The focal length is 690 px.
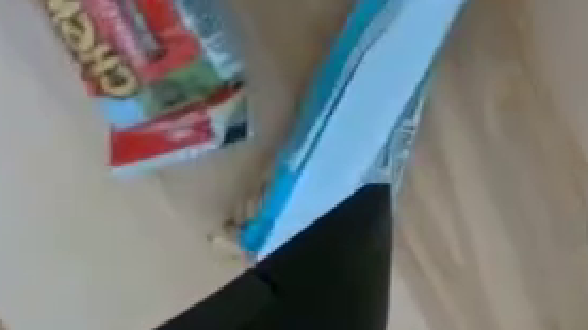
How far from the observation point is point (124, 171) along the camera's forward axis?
16.7 centimetres

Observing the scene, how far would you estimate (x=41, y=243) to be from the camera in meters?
0.183

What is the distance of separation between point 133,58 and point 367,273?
0.082 m

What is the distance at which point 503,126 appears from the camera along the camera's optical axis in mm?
167

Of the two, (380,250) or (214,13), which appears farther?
(214,13)

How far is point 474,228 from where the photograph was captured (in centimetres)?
17.7

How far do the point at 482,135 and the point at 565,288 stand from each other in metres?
0.051

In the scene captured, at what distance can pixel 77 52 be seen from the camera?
0.149 m

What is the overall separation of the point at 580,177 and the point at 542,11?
0.149 ft

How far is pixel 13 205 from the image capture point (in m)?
0.179

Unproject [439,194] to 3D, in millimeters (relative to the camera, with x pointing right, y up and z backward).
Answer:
(37, -8, -174)

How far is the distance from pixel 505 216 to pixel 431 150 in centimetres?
2.8

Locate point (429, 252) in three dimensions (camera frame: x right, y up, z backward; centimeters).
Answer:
(3.6, -2.3, -18.0)

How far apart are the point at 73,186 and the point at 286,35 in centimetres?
6.2

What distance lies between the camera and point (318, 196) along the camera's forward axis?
153 millimetres

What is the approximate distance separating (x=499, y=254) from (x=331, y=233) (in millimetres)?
105

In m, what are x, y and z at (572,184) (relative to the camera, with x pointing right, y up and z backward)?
(0.072, -0.005, -0.171)

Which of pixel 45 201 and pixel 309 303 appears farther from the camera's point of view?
pixel 45 201

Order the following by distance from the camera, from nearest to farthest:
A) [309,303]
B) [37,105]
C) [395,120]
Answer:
[309,303]
[395,120]
[37,105]

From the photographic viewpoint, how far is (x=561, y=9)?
15.6 centimetres

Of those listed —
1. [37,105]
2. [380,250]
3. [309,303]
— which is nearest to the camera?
[309,303]

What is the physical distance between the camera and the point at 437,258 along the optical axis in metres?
0.180

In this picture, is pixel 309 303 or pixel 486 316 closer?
pixel 309 303
